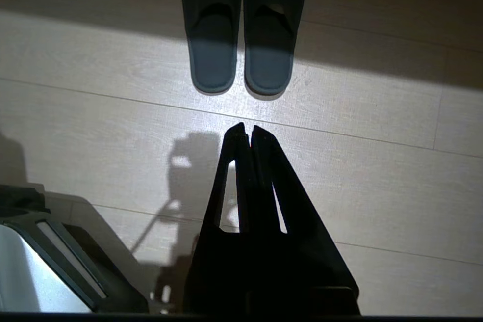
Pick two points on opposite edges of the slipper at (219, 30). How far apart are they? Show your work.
Real size ≈ 9.2 cm
Endpoints: (186, 30), (237, 30)
Size in pixels = 237 - 186 = 51 px
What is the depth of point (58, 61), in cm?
56.5
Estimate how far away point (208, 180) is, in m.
0.564
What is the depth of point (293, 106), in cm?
57.3
